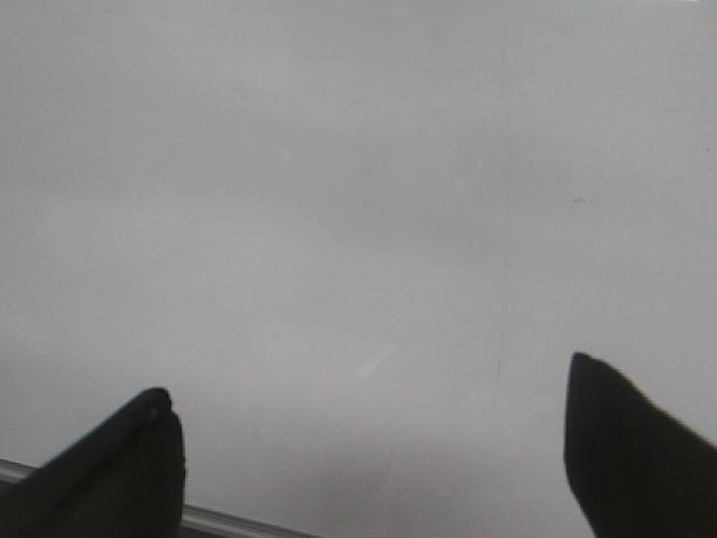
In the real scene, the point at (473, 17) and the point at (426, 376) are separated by 7 inches, point to point.
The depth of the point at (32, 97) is 12 inches.
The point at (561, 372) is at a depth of 13 inches.
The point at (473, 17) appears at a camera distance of 10 inches.
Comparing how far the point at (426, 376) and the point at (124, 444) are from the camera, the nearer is the point at (124, 444).
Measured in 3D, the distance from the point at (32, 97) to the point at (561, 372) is 12 inches.
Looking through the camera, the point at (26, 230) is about 14 inches away.
